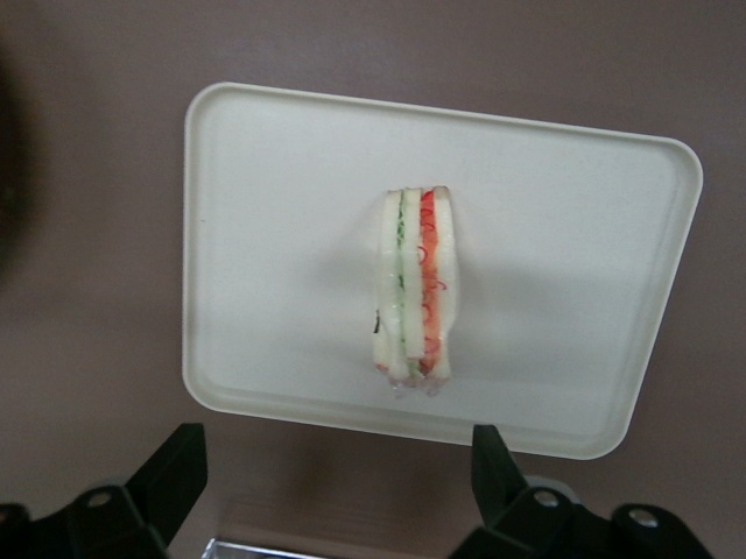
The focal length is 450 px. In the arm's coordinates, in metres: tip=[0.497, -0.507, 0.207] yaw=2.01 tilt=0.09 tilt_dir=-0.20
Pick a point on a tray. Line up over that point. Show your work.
Tray: at (574, 216)
Going straight down, the gripper lands at: (372, 289)
Offset right in the image ≈ 0.153 m
Offset up in the image ≈ 0.058 m
Image right, in the arm's axes = (cos(yaw), sin(yaw)) = (cos(2.01), sin(2.01)) = (-0.425, 0.905)
Image up, in the arm's axes = (-sin(yaw), cos(yaw)) = (-0.905, -0.425)
Move = offset right × image right + offset up × image up = 0.153 × (-0.425, 0.905) + 0.058 × (-0.905, -0.425) = (-0.118, 0.114) m
Target = tip + move = (0.497, -0.507) + (-0.118, 0.114) = (0.379, -0.393) m
Distance to move = √((-0.118)² + 0.114²) = 0.164 m
Lined up to begin with (within 0.02 m)? 0.164 ≥ 0.02, so no
